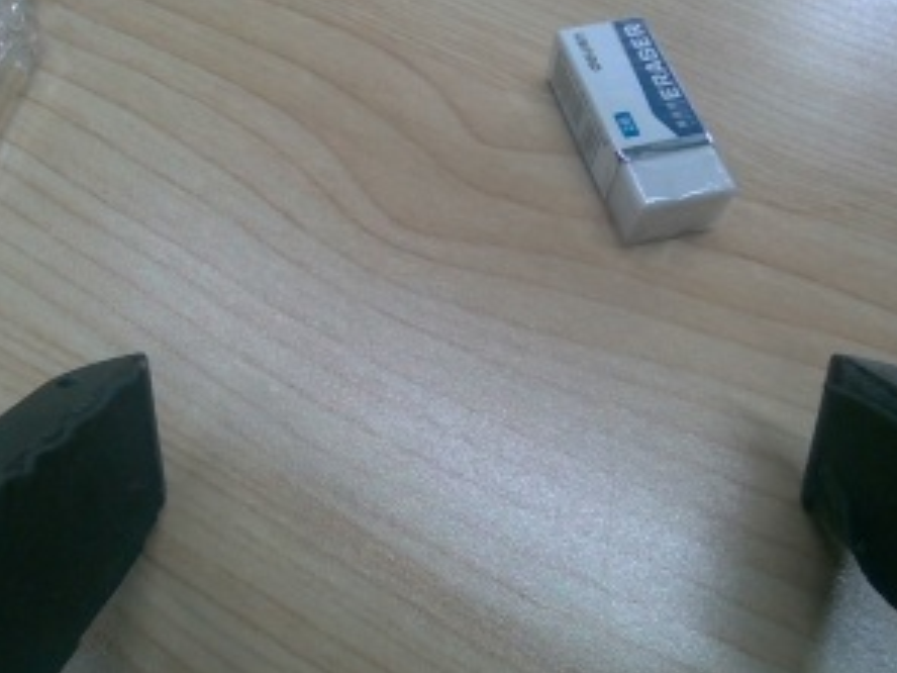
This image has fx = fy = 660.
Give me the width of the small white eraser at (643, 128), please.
About 2.0 centimetres
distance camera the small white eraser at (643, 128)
About 11.3 centimetres
